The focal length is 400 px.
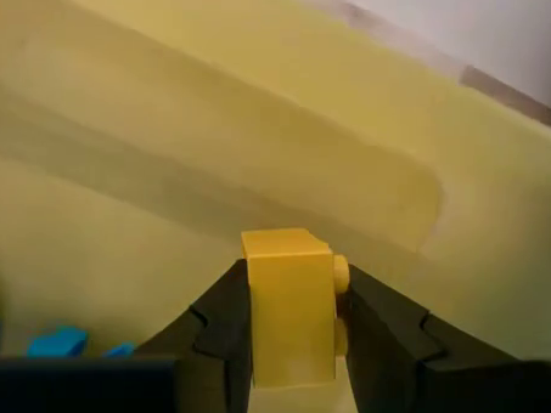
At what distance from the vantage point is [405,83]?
0.134 meters

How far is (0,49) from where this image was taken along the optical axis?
0.377 feet

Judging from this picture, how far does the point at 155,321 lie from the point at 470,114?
13.4 cm

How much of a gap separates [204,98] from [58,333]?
3.66 inches

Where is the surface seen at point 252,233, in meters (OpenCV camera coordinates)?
(-0.007, 0.008, 0.120)

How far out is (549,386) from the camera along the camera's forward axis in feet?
0.122

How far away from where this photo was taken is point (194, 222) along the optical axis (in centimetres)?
13.6

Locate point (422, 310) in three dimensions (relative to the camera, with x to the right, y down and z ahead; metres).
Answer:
(0.028, 0.020, 0.077)

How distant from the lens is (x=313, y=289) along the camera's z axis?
0.291 ft

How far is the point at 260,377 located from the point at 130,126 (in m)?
0.086

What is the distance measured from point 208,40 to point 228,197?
0.165ft

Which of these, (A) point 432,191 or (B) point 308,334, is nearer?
(B) point 308,334

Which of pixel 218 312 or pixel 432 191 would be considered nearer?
pixel 218 312

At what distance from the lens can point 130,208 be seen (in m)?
0.132

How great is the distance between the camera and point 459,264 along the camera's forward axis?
0.504ft

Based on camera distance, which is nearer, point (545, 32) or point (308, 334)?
point (308, 334)

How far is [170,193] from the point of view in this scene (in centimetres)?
13.3

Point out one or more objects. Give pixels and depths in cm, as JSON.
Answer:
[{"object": "stud", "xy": [341, 272], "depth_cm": 9.4}, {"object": "yellow block", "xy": [290, 309], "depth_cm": 8.8}]
